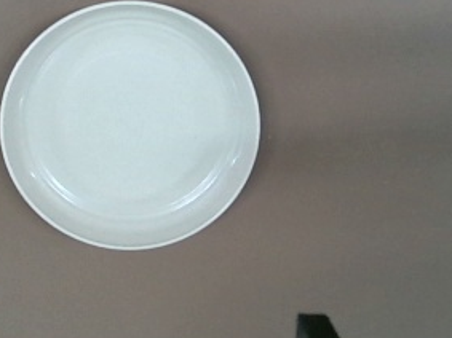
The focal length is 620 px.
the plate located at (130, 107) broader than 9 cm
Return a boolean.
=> true
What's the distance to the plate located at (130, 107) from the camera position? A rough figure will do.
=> ~49 cm
